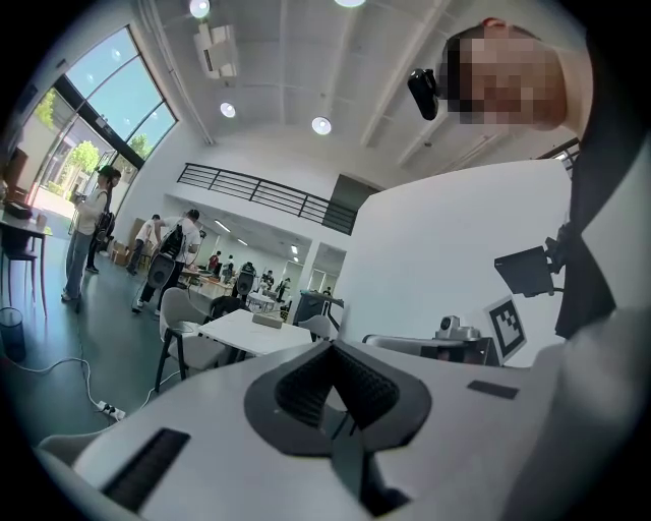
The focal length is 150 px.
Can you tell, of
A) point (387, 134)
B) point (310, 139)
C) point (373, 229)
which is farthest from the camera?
point (310, 139)

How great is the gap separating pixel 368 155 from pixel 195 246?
551.9 centimetres

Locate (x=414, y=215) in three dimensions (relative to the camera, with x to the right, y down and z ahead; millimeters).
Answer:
(1023, -587, 1655)

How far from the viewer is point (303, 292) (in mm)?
2305

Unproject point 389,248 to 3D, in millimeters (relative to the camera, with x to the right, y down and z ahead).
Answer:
(815, -209, 1996)

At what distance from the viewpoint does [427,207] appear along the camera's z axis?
145.2 cm

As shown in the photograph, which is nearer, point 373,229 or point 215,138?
point 373,229

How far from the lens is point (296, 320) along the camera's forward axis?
87.55 inches

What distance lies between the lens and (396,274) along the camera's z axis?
164.0 cm

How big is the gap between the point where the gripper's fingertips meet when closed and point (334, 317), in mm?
2277

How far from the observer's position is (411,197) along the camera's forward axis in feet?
5.989

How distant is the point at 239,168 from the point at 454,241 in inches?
216.85

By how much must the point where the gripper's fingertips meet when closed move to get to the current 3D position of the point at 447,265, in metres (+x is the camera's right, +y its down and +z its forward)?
(0.924, -0.047, 0.931)

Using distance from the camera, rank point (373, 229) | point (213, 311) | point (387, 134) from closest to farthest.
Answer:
point (213, 311)
point (373, 229)
point (387, 134)

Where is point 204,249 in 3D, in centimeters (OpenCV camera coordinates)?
(-507.6, -59.3, 530.1)

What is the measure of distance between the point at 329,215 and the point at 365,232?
1442mm

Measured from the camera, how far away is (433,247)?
1.226 m

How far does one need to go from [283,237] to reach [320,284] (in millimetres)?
2637

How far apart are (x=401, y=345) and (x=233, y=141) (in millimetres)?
6618

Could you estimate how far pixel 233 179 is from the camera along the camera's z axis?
12.459ft

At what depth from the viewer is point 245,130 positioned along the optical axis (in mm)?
4000

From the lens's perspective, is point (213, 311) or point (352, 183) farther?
point (352, 183)

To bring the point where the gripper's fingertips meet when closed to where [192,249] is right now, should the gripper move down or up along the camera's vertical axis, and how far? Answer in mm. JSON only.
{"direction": "up", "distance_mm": 265}

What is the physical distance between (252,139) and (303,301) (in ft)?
18.194

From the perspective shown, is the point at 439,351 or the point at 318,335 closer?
the point at 439,351

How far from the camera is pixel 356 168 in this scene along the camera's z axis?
448.0 cm

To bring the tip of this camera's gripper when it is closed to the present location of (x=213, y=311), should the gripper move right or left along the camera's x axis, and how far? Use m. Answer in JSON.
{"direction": "left", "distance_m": 1.320}
